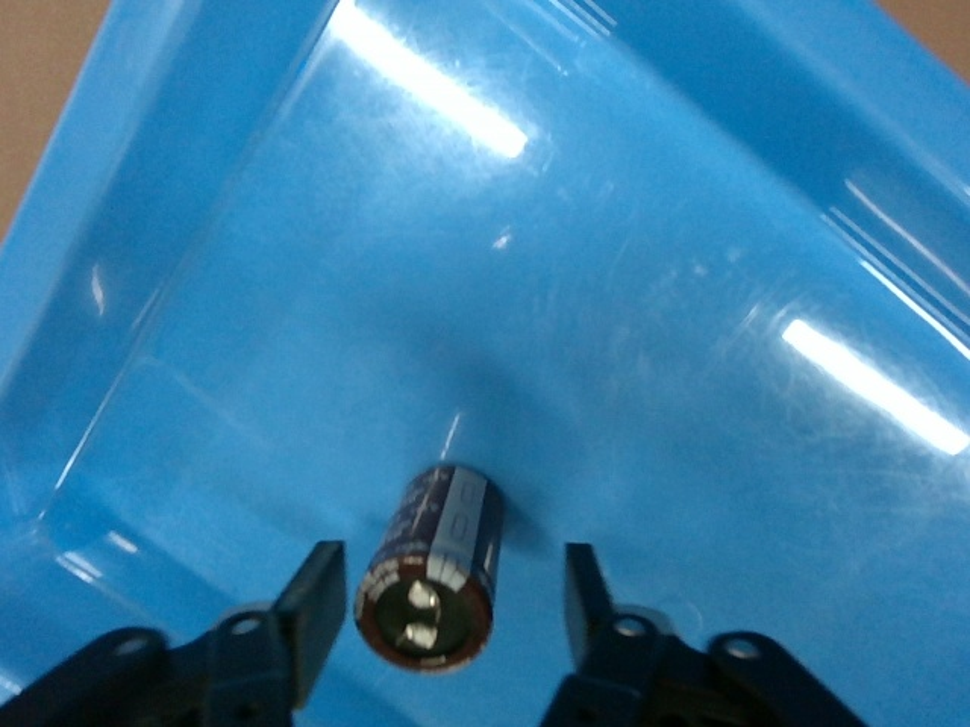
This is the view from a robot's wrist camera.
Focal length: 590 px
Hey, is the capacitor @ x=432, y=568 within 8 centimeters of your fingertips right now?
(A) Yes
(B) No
(A)
